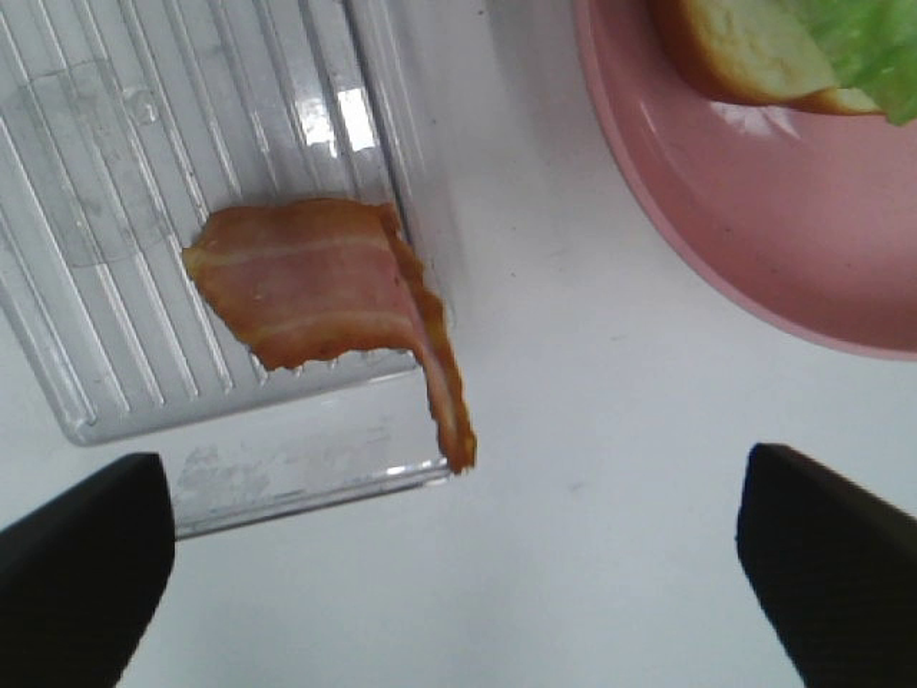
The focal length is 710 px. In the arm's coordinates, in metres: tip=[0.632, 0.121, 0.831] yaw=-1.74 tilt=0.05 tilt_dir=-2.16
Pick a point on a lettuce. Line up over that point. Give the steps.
Lettuce: pixel (867, 36)
Going straight down, the gripper lands at: (451, 456)
Error right in the image ≈ 0.097 m
Error up in the image ≈ 0.074 m
Image right, in the arm's axes = (cos(yaw), sin(yaw)) = (cos(-1.74), sin(-1.74)) = (-0.168, -0.986)
Image up, in the arm's axes = (-sin(yaw), cos(yaw)) = (0.986, -0.168)
Move = error right × image right + error up × image up = 0.097 × (-0.168, -0.986) + 0.074 × (0.986, -0.168) = (0.057, -0.108) m
Goal = tip + move = (0.632, 0.121) + (0.057, -0.108) = (0.689, 0.013) m
Length of the move = √(0.057² + (-0.108)²) = 0.122 m
Lined up already (within 0.02 m)? 0.122 ≥ 0.02, so no
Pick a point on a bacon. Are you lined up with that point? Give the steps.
Bacon: pixel (313, 280)
Going straight down, the gripper lands at: (451, 456)
Error right in the image ≈ -0.035 m
Error up in the image ≈ 0.007 m
Image right, in the arm's axes = (cos(yaw), sin(yaw)) = (cos(-1.74), sin(-1.74)) = (-0.168, -0.986)
Image up, in the arm's axes = (-sin(yaw), cos(yaw)) = (0.986, -0.168)
Move = error right × image right + error up × image up = -0.035 × (-0.168, -0.986) + 0.007 × (0.986, -0.168) = (0.013, 0.033) m
Goal = tip + move = (0.632, 0.121) + (0.013, 0.033) = (0.645, 0.154) m
Length of the move = √(0.013² + 0.033²) = 0.035 m
Lined up (within 0.02 m)? 0.035 ≥ 0.02, so no
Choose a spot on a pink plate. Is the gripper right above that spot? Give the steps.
Pink plate: pixel (788, 207)
Going straight down, the gripper lands at: (451, 456)
Error right in the image ≈ 0.100 m
Error up in the image ≈ 0.029 m
Image right, in the arm's axes = (cos(yaw), sin(yaw)) = (cos(-1.74), sin(-1.74)) = (-0.168, -0.986)
Image up, in the arm's axes = (-sin(yaw), cos(yaw)) = (0.986, -0.168)
Move = error right × image right + error up × image up = 0.100 × (-0.168, -0.986) + 0.029 × (0.986, -0.168) = (0.012, -0.103) m
Goal = tip + move = (0.632, 0.121) + (0.012, -0.103) = (0.644, 0.018) m
Length of the move = √(0.012² + (-0.103)²) = 0.104 m
Lined up (within 0.02 m)? 0.104 ≥ 0.02, so no
